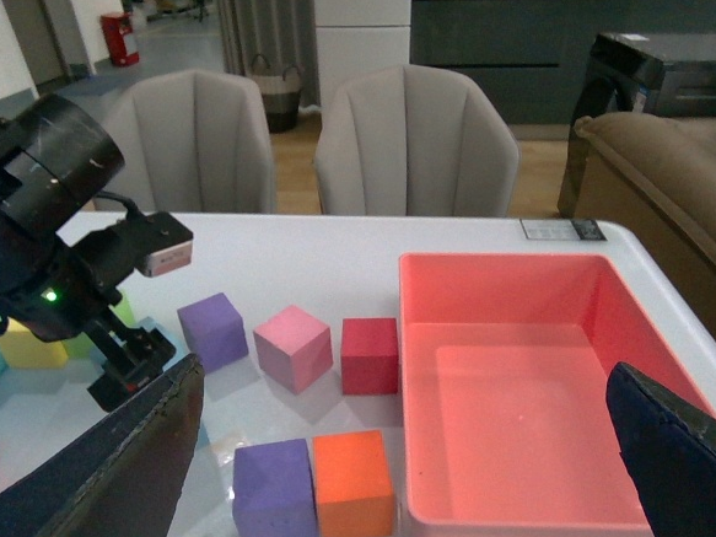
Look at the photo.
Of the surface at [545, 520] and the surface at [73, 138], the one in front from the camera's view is the surface at [73, 138].
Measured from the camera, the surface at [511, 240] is 83 centimeters away.
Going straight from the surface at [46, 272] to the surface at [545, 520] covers 43 centimeters.
